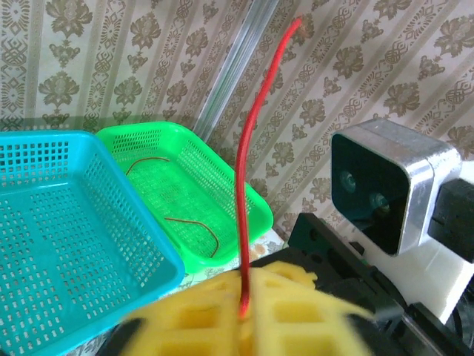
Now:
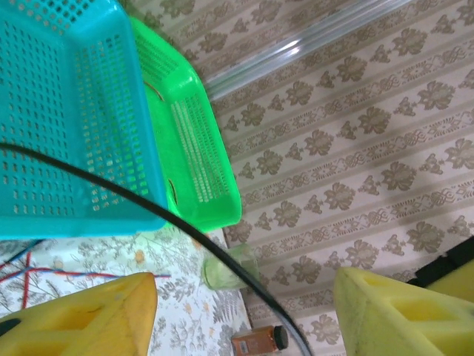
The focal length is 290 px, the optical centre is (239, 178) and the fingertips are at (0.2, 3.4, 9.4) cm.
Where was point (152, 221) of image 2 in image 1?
[177, 276]
